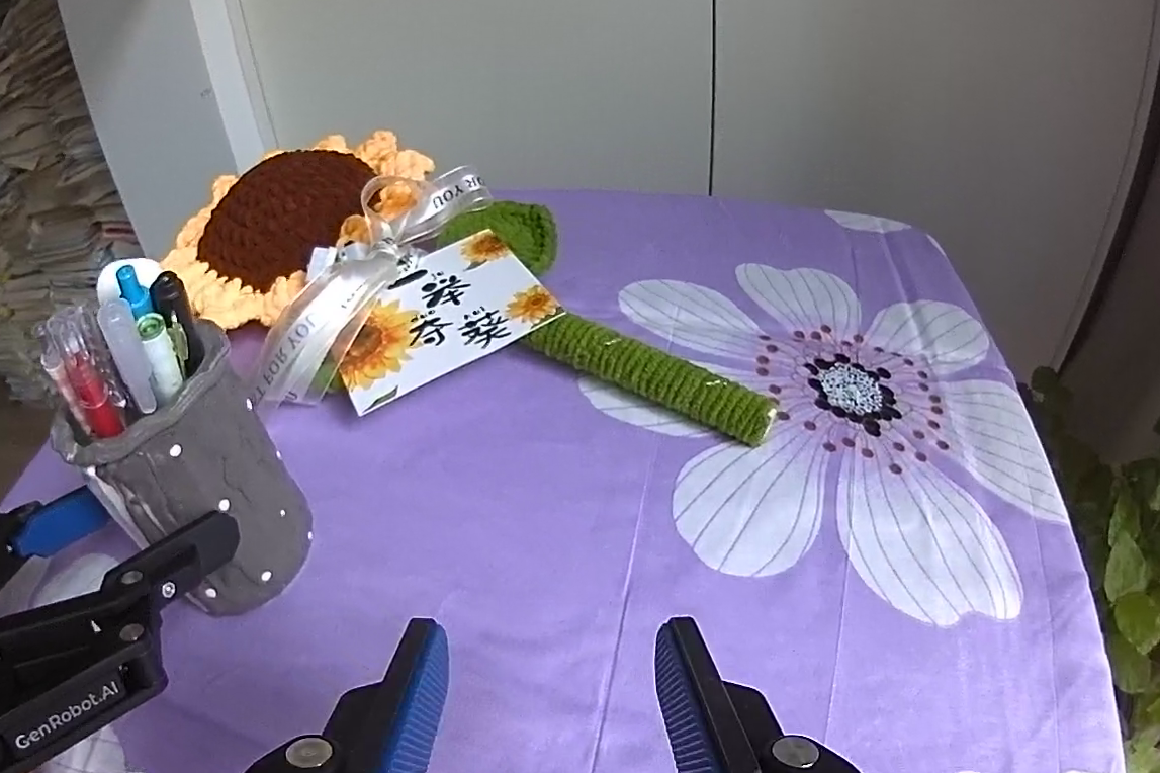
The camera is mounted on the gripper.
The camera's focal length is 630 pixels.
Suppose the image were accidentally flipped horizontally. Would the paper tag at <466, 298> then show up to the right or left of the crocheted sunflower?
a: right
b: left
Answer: b
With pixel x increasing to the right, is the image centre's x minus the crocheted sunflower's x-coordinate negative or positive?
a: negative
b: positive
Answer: b
